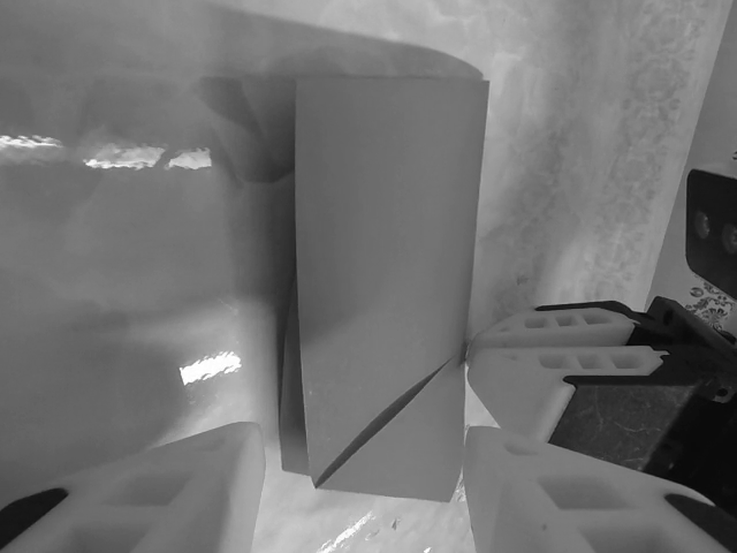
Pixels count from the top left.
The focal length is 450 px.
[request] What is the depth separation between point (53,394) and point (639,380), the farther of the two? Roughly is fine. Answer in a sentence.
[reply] The depth of point (639,380) exceeds that of point (53,394) by 5 centimetres.
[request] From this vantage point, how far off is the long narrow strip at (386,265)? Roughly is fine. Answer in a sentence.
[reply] The camera sees the long narrow strip at (386,265) at a depth of 11 centimetres.
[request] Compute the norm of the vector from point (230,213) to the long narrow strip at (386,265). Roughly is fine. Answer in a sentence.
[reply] distance from point (230,213) to the long narrow strip at (386,265) is roughly 4 centimetres
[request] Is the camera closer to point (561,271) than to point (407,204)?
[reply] no
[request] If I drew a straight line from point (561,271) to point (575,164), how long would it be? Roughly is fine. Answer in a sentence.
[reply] The distance from point (561,271) to point (575,164) is 6 centimetres.
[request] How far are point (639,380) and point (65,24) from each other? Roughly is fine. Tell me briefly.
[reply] Straight-line distance, point (639,380) to point (65,24): 15 centimetres.
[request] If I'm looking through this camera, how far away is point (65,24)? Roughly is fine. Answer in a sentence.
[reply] The image puts point (65,24) at a depth of 6 centimetres.
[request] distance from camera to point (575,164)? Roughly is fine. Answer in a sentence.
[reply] The estimated depth of point (575,164) from the camera is 24 centimetres.
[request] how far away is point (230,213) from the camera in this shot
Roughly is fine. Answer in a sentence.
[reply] The distance between the camera and point (230,213) comes out to 9 centimetres.
